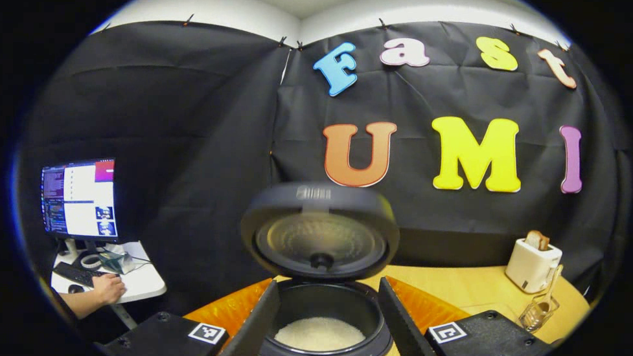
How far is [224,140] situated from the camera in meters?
0.833

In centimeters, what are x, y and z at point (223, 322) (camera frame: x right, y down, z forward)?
(-4.9, 8.0, 7.2)

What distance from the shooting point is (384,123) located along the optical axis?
74.7 cm

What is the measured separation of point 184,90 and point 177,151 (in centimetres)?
29.4

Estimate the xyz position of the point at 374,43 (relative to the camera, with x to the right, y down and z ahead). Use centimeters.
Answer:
(26.0, -75.7, 77.1)

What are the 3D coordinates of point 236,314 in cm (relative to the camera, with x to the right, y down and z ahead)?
(-4.5, 8.2, 8.2)

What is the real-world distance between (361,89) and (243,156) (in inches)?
24.44

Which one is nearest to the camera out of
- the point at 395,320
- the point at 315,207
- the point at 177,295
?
the point at 395,320

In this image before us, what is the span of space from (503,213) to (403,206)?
378 millimetres

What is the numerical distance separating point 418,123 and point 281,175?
2.121ft

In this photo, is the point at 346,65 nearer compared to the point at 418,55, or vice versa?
the point at 418,55

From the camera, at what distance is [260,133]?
952mm

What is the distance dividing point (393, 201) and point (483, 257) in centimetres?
44.2

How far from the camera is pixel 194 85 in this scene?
69.3 cm

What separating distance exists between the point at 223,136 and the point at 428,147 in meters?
0.824

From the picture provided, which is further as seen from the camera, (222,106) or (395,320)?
(222,106)

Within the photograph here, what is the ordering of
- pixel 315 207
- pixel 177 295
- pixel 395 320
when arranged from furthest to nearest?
pixel 177 295
pixel 315 207
pixel 395 320

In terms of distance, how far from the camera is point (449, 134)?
0.594 meters

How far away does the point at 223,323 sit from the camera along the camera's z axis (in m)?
0.070

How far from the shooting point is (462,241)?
55.8 cm

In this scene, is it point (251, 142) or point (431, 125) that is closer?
point (431, 125)

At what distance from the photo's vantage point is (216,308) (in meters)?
0.085

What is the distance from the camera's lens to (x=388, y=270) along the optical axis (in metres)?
0.644
